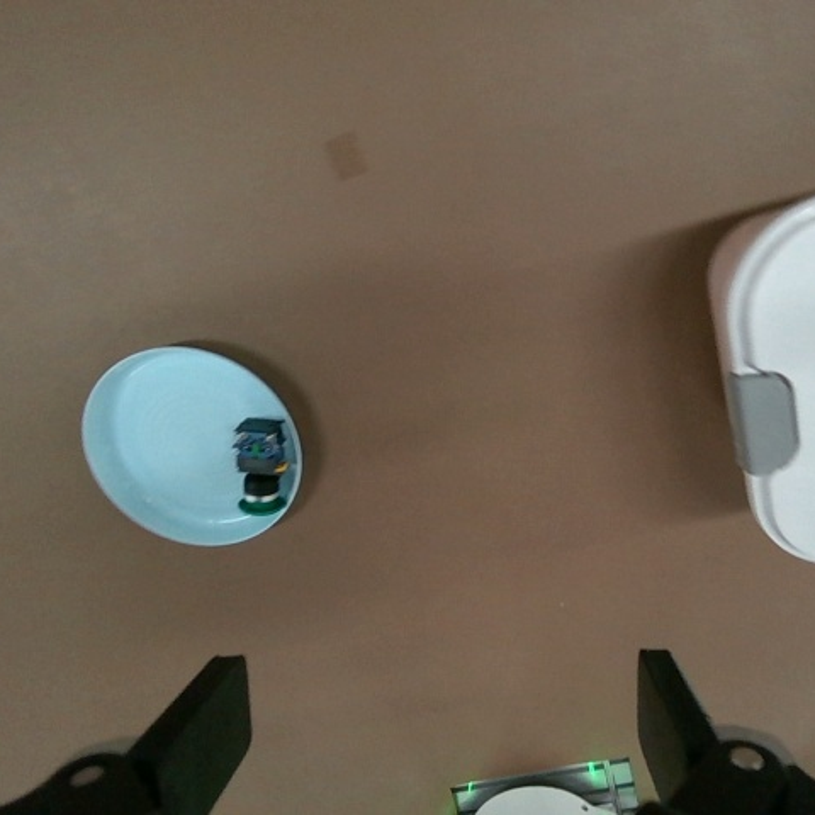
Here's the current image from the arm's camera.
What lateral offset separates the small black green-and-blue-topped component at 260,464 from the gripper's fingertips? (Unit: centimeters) 18.1 centimeters to the left.
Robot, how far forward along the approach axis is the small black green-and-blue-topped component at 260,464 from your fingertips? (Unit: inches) 15.1 inches.
